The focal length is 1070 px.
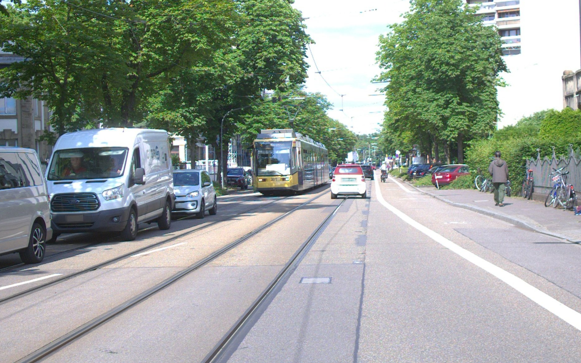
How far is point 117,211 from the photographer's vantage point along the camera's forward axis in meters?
22.0

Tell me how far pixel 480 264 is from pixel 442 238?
527 cm

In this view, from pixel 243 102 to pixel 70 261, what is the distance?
56.9 metres

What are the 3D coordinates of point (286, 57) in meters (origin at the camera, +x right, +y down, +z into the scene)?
(-0.28, -8.87, 77.03)

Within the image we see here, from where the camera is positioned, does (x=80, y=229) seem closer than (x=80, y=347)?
No

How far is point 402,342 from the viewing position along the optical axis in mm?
9028

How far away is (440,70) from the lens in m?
71.4

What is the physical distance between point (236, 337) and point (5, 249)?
7812 millimetres

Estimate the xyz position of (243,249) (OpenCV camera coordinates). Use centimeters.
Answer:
(-84, 121, 1922)

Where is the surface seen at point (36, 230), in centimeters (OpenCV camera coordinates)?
(-407, 78, 1717)

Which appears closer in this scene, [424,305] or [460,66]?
[424,305]

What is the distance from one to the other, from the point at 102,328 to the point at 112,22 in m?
28.8

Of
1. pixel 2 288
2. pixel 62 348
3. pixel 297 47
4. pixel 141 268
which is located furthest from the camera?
pixel 297 47

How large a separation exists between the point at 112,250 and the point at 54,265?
8.41 ft

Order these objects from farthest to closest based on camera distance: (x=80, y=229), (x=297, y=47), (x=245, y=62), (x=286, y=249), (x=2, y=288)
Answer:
(x=297, y=47) > (x=245, y=62) > (x=80, y=229) > (x=286, y=249) > (x=2, y=288)

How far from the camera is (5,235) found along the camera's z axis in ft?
52.7

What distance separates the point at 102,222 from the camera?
21.9 m

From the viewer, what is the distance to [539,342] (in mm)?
8926

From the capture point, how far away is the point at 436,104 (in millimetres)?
71556

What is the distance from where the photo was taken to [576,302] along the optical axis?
11447mm

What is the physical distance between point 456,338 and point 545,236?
12.4m

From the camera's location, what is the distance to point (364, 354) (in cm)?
857
